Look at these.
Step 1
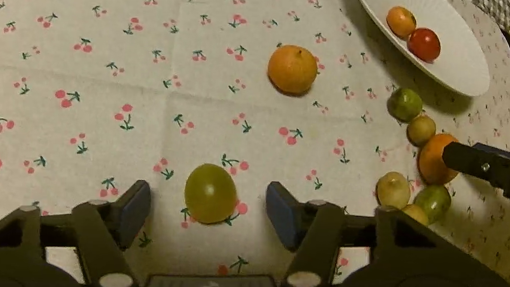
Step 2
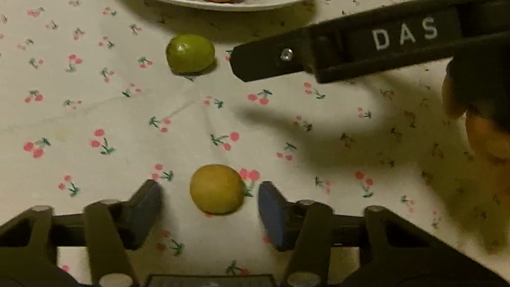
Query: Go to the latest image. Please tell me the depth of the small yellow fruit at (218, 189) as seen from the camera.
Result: 15.1 centimeters
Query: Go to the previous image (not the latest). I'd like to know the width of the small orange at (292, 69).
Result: 3.7 centimeters
